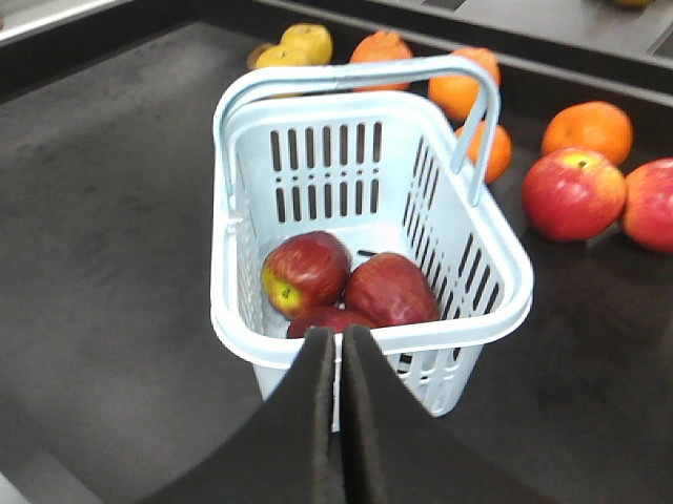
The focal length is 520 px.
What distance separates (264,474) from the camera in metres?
0.064

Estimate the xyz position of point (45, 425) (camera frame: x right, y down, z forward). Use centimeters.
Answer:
(-22.8, 14.6, 40.6)

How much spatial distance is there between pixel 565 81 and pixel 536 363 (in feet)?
1.373

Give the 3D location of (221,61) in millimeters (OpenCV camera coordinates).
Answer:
(-203, -300, 891)

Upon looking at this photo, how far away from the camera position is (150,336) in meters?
0.468

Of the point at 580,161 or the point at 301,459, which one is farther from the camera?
the point at 580,161

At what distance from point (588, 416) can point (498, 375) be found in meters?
0.071

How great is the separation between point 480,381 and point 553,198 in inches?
7.95

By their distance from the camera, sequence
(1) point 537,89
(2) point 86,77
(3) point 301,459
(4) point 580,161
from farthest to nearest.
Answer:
(2) point 86,77, (1) point 537,89, (4) point 580,161, (3) point 301,459

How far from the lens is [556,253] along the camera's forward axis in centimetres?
55.1

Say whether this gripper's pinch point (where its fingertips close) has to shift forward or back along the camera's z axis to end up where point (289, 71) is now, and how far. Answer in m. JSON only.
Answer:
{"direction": "forward", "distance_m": 0.186}

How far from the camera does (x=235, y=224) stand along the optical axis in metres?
0.366

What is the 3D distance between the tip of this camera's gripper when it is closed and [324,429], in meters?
0.043

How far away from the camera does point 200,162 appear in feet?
2.203

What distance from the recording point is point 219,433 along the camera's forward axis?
402 millimetres

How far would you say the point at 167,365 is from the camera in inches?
17.55

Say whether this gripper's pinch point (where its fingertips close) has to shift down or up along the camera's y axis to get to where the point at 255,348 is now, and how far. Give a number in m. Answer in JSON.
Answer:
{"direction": "down", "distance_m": 0.032}

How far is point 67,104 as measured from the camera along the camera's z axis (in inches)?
30.57

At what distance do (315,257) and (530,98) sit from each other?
0.462 m

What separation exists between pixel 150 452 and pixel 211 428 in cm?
4.6

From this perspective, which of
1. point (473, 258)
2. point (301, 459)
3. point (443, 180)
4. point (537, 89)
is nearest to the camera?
point (301, 459)

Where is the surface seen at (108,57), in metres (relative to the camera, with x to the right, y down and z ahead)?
(-0.397, -0.309, 0.899)

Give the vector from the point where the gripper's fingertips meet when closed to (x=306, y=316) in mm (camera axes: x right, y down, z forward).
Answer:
(-26, 32, 283)

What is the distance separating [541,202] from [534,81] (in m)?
0.266

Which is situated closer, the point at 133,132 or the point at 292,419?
the point at 292,419

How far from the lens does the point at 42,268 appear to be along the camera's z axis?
53.0 centimetres

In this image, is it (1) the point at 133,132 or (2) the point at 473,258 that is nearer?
(2) the point at 473,258
